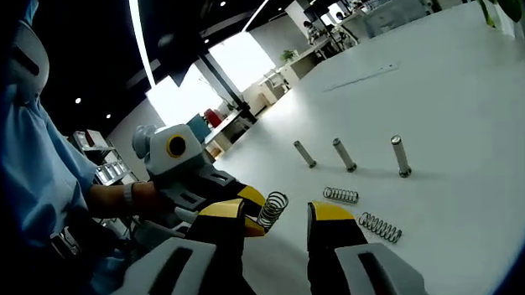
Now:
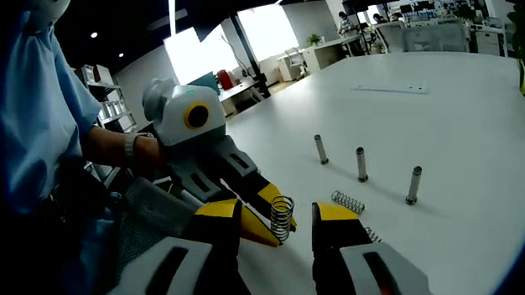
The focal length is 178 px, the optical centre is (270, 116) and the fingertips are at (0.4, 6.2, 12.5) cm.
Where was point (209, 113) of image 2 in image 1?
[185, 142]
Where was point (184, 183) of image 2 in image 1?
[175, 201]
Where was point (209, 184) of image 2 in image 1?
[196, 197]
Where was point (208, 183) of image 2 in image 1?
[195, 197]
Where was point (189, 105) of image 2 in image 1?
[167, 138]
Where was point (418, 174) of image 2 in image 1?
[397, 143]
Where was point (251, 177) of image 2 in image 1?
[230, 185]
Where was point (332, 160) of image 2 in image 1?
[319, 161]
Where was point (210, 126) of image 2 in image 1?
[190, 153]
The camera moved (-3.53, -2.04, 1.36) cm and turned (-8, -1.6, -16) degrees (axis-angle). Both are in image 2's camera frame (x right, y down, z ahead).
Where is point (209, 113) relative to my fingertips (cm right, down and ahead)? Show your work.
In image 1: (185, 142)
Lens distortion: too large to triangulate
Depth ≈ 16.9 cm
Right of the camera ≈ -6.1 cm
Down from the camera ≈ -0.3 cm
Offset = (right, down, depth) - fingertips = (-6.1, -0.3, 16.9) - (0.4, 6.2, 12.5) = (-6.5, -6.5, 4.4) cm
Between the fingers? no
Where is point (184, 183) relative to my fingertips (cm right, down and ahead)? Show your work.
In image 1: (175, 201)
Lens distortion: too large to triangulate
Depth ≈ 14.1 cm
Right of the camera ≈ -7.9 cm
Down from the camera ≈ 6.1 cm
Offset = (right, down, depth) - fingertips = (-7.9, 6.1, 14.1) - (0.4, 6.2, 12.5) = (-8.3, -0.1, 1.6) cm
Between the fingers? no
